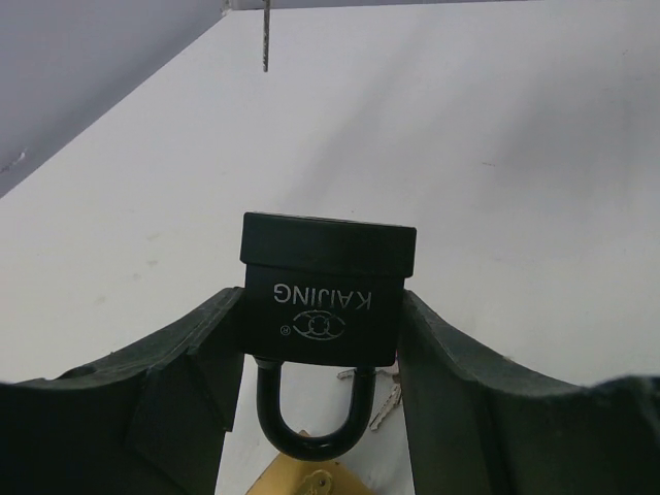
the point at (x=292, y=142) distance to camera (inches) ... 15.5
the point at (x=287, y=34) distance from viewpoint (inches) ... 22.1
depth order the point at (x=276, y=311) vs the point at (x=106, y=183) - farther ... point at (x=106, y=183)
nearest to cam (the point at (x=107, y=475)|the point at (x=433, y=150)) ... point at (x=107, y=475)
Euclidean distance the point at (x=516, y=125) to the point at (x=276, y=311) (inches) ... 11.8
the point at (x=516, y=125) camera range (inches) ... 13.4
